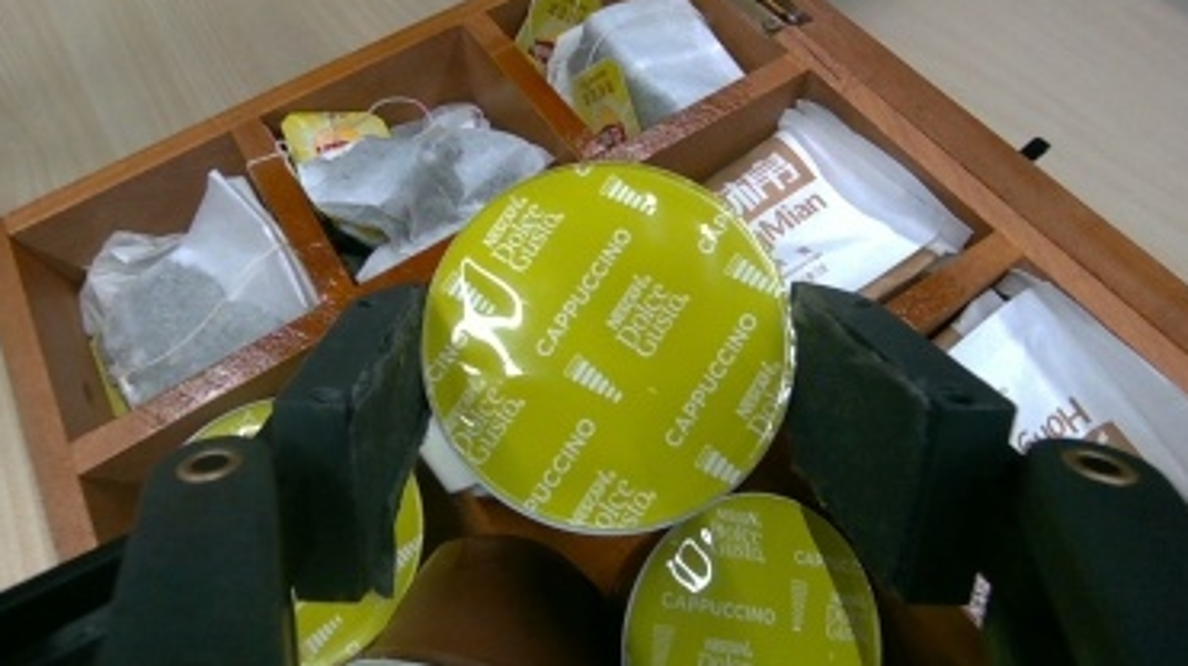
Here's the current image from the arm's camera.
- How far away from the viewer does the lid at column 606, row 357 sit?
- 8.5 centimeters
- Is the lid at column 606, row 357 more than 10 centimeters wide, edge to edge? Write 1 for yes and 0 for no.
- 0
